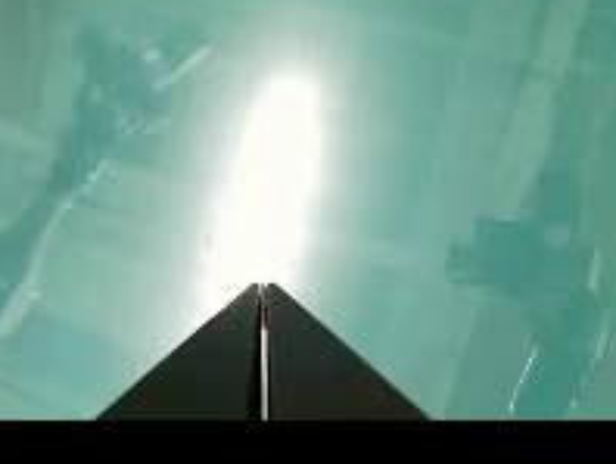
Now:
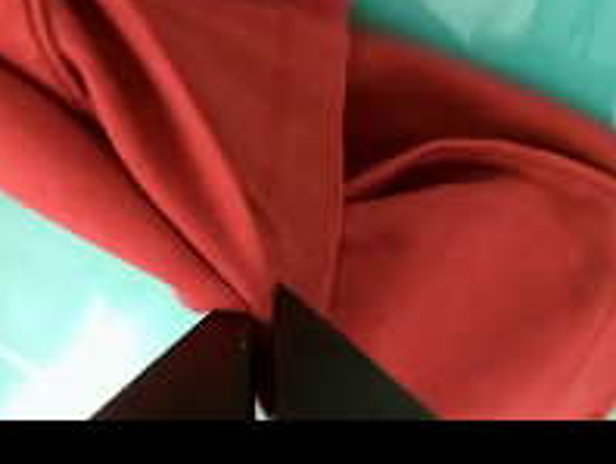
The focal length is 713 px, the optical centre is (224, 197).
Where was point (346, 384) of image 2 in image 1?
on the gripper
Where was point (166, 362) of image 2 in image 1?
on the gripper
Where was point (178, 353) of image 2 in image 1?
on the gripper
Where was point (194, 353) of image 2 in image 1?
on the gripper
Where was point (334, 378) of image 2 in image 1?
on the gripper
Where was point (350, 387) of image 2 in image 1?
on the gripper
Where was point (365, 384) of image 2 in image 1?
on the gripper
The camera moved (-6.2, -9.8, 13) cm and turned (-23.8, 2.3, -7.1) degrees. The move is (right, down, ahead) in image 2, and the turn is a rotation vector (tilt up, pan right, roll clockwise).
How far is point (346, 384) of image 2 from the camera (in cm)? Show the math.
Same point in image 1: it moves with the camera, so can't triangulate
Depth by eye ≈ 11.4 cm
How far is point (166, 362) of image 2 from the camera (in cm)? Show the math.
Same point in image 1: it moves with the camera, so can't triangulate
Depth by eye ≈ 12.2 cm
